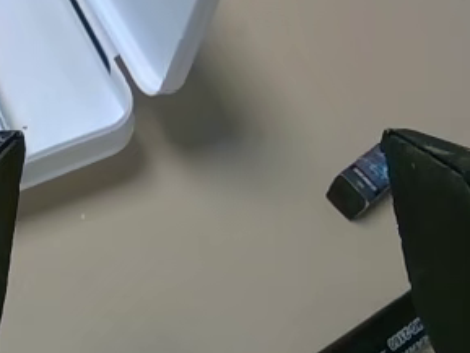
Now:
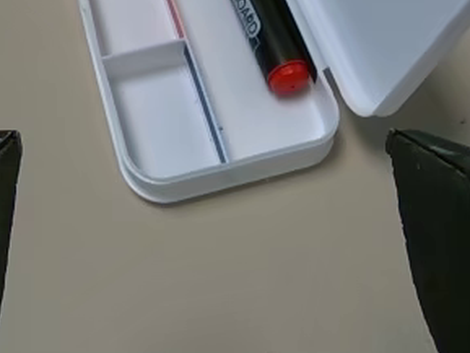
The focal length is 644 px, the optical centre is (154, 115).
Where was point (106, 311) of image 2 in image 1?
out of view
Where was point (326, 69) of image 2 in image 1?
[116, 56]
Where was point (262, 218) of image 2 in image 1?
[66, 212]
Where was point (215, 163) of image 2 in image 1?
hidden
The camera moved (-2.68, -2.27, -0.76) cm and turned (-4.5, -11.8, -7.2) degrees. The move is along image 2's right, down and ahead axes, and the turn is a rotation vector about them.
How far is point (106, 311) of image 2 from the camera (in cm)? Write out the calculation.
Match in image 1: out of view, so can't triangulate
Estimated depth: about 22.0 cm
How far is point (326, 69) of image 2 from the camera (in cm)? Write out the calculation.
Match in image 1: (116, 56)
Lens distortion: small
Corrected for the turn = (116, 56) rotated by (4.5, 11.8, 7.2) degrees = (261, 8)
Shift in x = 261 - 326 = -65 px
Pixels from centre = 261 - 154 = 107 px
Depth = (focal length * move right - pixels from centre * move ahead) / shift = (644 * (-2.68) - 107 * (-0.76)) / (-65) = (-1725.92 - (-81.32)) / (-65) = -1644.6 / (-65) = 25.3 cm
